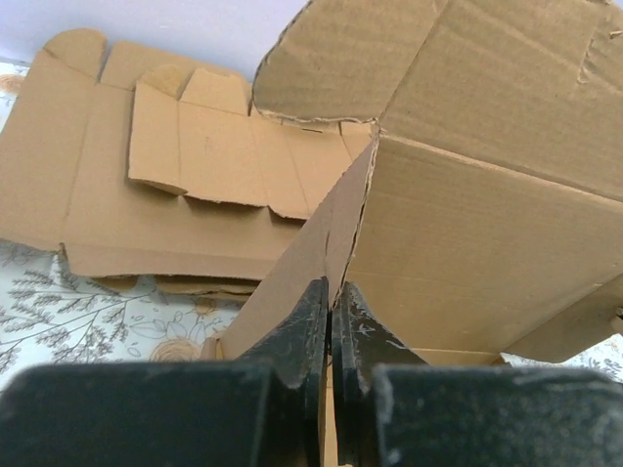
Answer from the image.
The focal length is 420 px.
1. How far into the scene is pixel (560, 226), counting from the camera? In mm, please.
Estimated at 216 mm.
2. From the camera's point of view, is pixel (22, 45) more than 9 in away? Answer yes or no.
Yes
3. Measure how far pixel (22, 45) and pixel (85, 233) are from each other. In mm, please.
Roughly 300 mm in a straight line.
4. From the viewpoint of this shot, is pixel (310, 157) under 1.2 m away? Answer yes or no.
Yes
